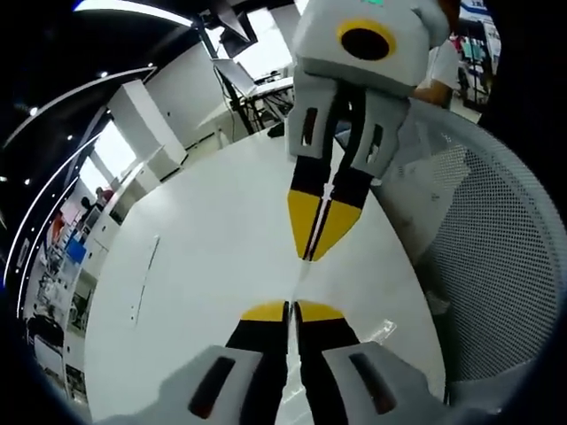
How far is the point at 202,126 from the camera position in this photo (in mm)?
1933

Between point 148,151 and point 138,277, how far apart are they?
14.749ft

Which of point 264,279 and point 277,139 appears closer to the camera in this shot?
point 264,279

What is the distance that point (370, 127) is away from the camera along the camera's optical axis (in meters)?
0.110

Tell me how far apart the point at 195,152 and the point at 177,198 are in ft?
13.872

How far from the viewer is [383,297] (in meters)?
0.194

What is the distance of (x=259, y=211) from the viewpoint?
0.389m

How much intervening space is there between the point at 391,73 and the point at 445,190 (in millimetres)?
194

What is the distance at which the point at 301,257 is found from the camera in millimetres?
146

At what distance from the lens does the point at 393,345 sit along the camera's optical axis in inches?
5.84

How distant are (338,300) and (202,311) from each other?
0.228 m

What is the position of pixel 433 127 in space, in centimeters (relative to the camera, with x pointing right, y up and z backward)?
(19.7, 11.7, -17.8)

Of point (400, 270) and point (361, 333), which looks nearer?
point (361, 333)

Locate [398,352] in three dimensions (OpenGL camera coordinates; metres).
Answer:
(0.123, -0.157, -0.140)

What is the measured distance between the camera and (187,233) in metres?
0.439

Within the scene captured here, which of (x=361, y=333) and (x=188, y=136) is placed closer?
(x=361, y=333)

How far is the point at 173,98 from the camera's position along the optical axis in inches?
137.94
